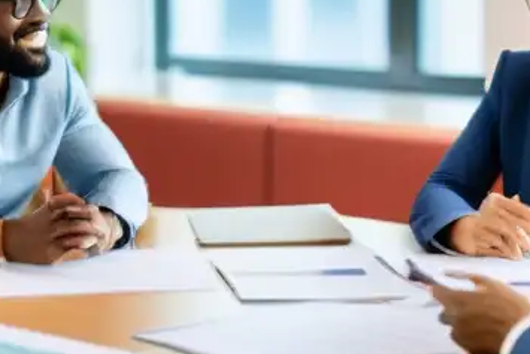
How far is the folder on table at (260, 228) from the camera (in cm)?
323.2
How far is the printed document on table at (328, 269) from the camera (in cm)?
283.0
